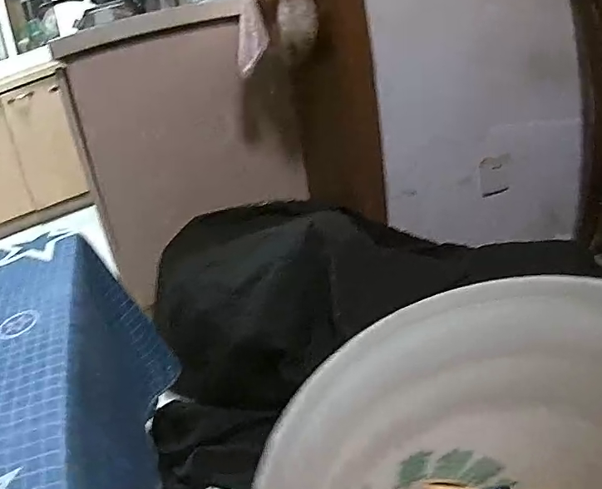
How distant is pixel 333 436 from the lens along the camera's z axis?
0.664ft

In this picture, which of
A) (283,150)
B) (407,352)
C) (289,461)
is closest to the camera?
(289,461)

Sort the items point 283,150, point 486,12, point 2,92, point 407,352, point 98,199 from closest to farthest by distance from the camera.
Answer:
1. point 407,352
2. point 486,12
3. point 98,199
4. point 283,150
5. point 2,92

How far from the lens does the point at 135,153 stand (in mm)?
1114

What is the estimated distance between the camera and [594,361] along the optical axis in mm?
227

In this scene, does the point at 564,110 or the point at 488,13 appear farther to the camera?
the point at 564,110

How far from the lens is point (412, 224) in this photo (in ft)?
3.640

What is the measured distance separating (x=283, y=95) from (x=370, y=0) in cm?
36.3

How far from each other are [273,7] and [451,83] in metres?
0.396

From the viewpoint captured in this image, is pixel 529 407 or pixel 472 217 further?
pixel 472 217

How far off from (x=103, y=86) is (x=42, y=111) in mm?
1537

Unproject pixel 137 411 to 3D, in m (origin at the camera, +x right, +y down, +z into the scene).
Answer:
(-0.155, 0.153, 0.445)

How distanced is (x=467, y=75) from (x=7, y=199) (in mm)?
2292

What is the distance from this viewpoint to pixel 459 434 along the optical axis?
0.870ft

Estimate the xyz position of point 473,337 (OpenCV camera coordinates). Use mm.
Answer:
(84, 42, 236)

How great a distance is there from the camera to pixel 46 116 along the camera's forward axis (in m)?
2.290

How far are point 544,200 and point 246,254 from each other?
838 millimetres

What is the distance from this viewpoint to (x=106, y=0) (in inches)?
58.17

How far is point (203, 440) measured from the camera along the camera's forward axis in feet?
2.785

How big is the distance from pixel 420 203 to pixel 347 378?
3.067ft

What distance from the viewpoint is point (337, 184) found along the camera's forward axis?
116.8 centimetres

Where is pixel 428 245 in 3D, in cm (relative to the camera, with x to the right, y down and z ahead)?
(28.0, -0.4, 110.7)

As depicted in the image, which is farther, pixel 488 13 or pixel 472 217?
pixel 472 217
